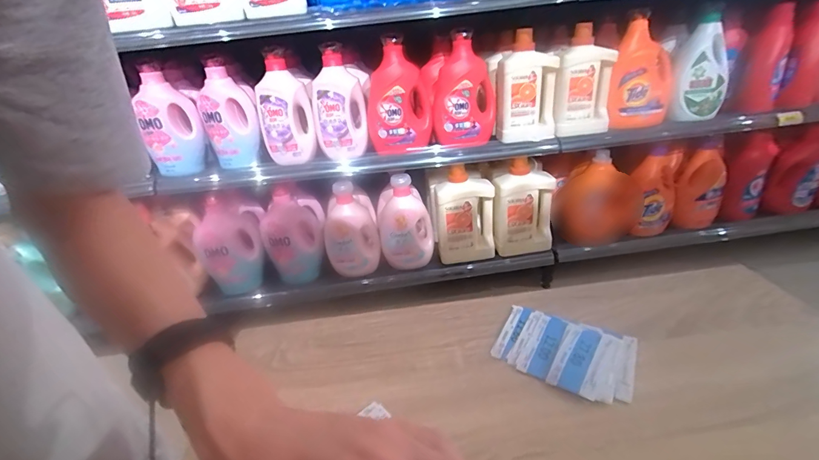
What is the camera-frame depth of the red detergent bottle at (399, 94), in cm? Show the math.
Opposite edges: (390, 34), (403, 152)
Actual size parallel to the image plane ≈ 35.3 cm
Size in pixels = √((403 - 390)² + (152 - 34)²) = 119 px
Focal length ≈ 380 px
Depth = focal length × actual size / size in pixels = 380 × 35.3 / 119 = 112.7 cm
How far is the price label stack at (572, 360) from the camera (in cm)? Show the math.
Opposite edges: (497, 337), (635, 376)
Actual size parallel to the image plane ≈ 13.7 cm
Size in pixels = √((635 - 497)² + (376 - 337)²) = 143 px
Depth = focal length × actual size / size in pixels = 380 × 13.7 / 143 = 36.4 cm
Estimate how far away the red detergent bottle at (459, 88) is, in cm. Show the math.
Opposite edges: (464, 29), (464, 146)
Actual size parallel to the image plane ≈ 34.8 cm
Size in pixels = 146 - 29 = 117 px
Depth = focal length × actual size / size in pixels = 380 × 34.8 / 117 = 113.0 cm
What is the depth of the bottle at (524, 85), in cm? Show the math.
Opposite edges: (530, 27), (521, 141)
Actual size parallel to the image plane ≈ 34.4 cm
Size in pixels = √((530 - 521)² + (141 - 27)²) = 114 px
Depth = focal length × actual size / size in pixels = 380 × 34.4 / 114 = 114.7 cm
